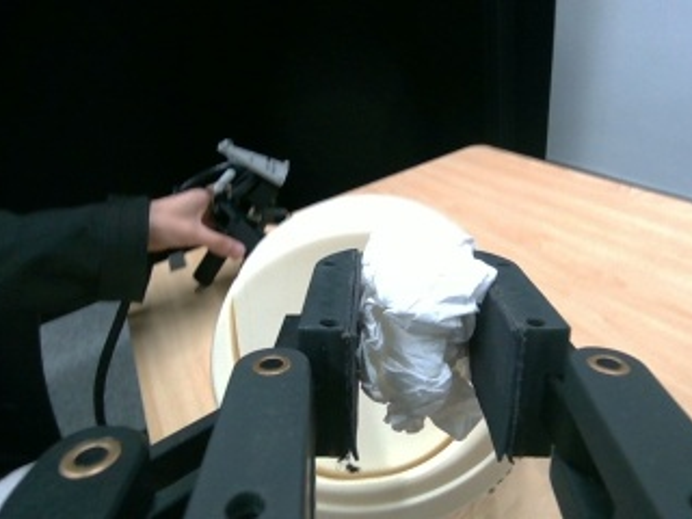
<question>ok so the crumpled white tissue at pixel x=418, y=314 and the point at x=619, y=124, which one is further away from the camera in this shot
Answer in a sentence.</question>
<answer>Of the crumpled white tissue at pixel x=418, y=314 and the point at x=619, y=124, the one sitting further away is the point at x=619, y=124.</answer>
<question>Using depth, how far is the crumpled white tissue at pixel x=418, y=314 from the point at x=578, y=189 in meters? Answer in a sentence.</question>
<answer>From the crumpled white tissue at pixel x=418, y=314 to the point at x=578, y=189 it is 0.60 m.</answer>
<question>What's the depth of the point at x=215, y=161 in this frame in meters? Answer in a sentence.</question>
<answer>The point at x=215, y=161 appears at a camera distance of 1.62 m.</answer>
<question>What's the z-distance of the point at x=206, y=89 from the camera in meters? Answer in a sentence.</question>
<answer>The picture puts the point at x=206, y=89 at a depth of 1.50 m.</answer>
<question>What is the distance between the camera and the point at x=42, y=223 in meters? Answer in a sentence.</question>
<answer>From the viewpoint of this photo, the point at x=42, y=223 is 0.43 m away.</answer>
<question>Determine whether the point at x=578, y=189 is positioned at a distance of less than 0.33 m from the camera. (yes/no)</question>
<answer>no</answer>
